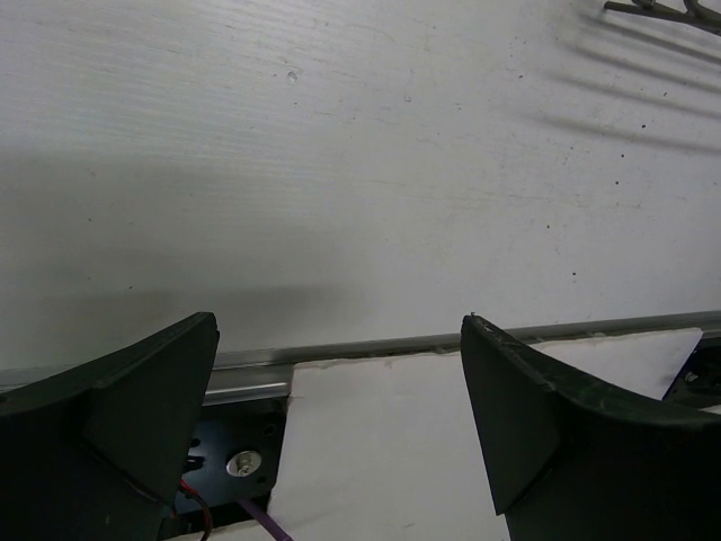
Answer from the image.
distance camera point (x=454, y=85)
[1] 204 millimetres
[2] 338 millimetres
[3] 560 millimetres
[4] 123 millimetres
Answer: 1
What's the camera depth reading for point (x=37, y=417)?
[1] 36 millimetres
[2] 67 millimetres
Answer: 2
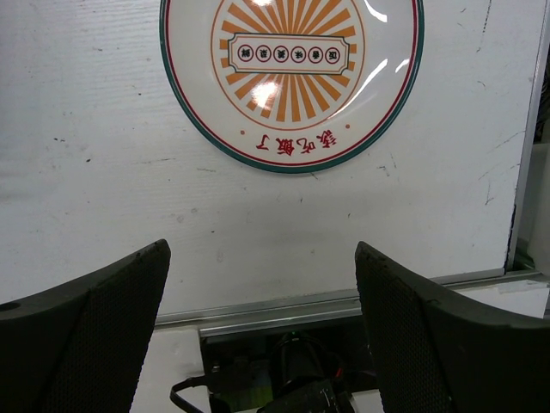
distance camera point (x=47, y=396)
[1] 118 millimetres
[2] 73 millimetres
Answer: 2
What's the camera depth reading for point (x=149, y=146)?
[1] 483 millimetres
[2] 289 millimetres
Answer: 2
